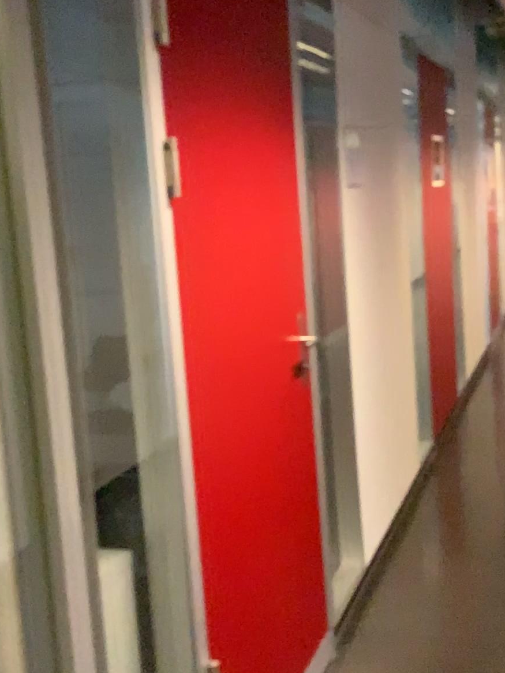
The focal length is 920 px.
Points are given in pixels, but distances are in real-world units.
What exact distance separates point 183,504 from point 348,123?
1840 mm

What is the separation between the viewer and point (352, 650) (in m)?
2.98

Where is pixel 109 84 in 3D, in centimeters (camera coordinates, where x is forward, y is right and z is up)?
(178, -28, 50)

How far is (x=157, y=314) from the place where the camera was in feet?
6.07

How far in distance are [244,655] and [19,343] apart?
134cm

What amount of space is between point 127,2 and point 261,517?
1302 mm

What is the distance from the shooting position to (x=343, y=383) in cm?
329

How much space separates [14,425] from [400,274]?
3.15 meters

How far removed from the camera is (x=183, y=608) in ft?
6.30

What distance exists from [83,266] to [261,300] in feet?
2.14

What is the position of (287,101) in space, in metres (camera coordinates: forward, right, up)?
(2.66, 0.10, 0.68)

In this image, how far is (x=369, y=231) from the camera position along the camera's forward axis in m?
3.59

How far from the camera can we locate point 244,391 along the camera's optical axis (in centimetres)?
227

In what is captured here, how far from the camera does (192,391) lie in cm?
195

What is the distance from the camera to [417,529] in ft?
13.0

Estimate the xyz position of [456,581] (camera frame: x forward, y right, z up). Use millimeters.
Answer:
(3445, 750, -905)

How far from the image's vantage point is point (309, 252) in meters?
3.09
